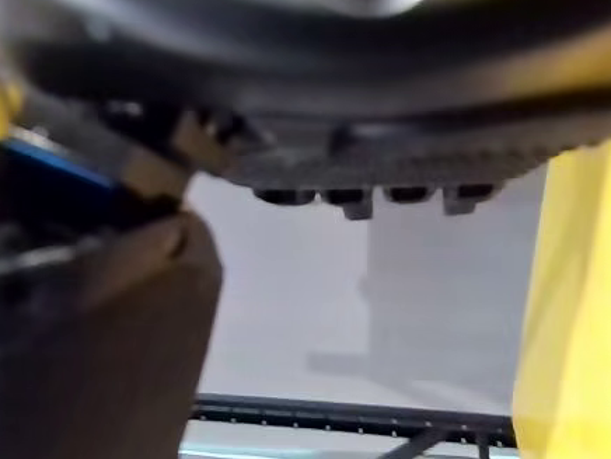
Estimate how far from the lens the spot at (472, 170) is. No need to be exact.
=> 7 centimeters
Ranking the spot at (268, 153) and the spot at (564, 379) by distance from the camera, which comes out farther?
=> the spot at (564, 379)
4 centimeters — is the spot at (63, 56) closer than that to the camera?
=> no
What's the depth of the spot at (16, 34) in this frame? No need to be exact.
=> 5 centimeters
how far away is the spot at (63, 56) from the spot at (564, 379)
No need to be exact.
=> 38 centimeters
